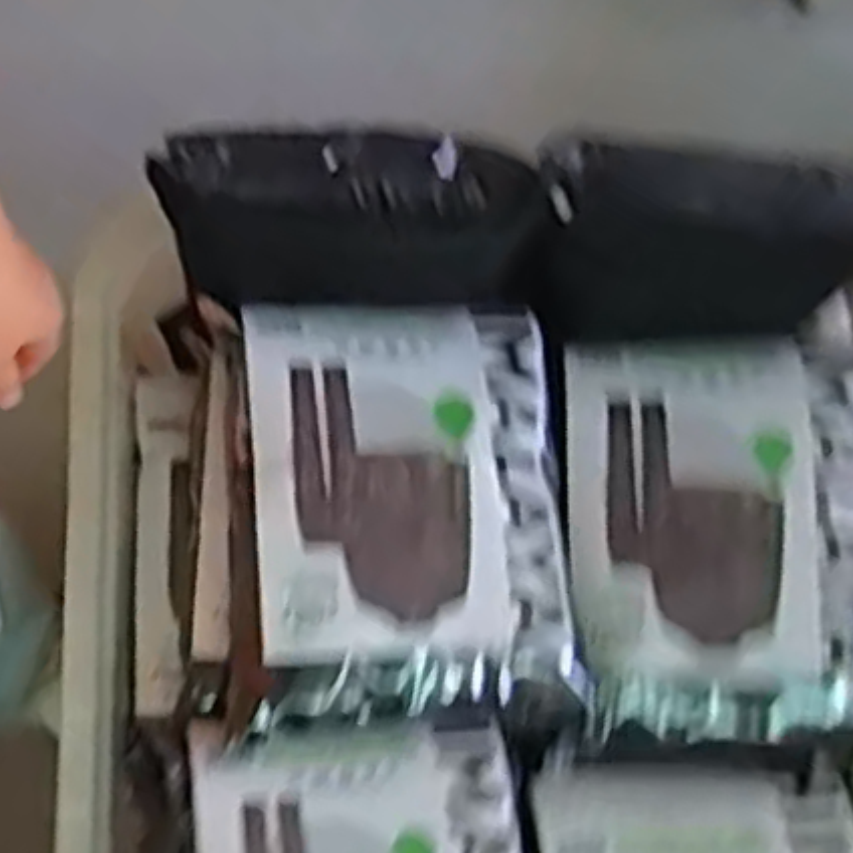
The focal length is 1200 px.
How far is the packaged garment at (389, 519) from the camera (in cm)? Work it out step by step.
Opposite edges: (407, 308), (407, 717)
True size ≈ 27.3 cm
Size in the image = 717 - 308 = 409 px
Depth = focal length · true size / size in the image = 1200 · 27.3 / 409 = 80.1 cm
